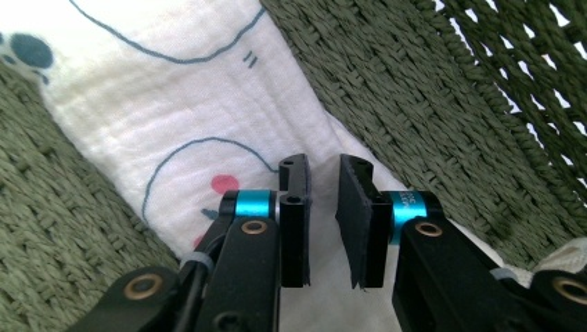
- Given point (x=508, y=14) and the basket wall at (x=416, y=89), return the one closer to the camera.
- It looks like point (x=508, y=14) is nearer.
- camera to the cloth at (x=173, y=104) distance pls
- About 117 millimeters from the camera.
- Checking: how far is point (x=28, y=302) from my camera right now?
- Point (x=28, y=302) sits about 111 millimeters away.
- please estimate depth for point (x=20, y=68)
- 112 millimeters, roughly.
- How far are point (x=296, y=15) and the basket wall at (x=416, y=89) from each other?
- Straight line: 57 millimeters.
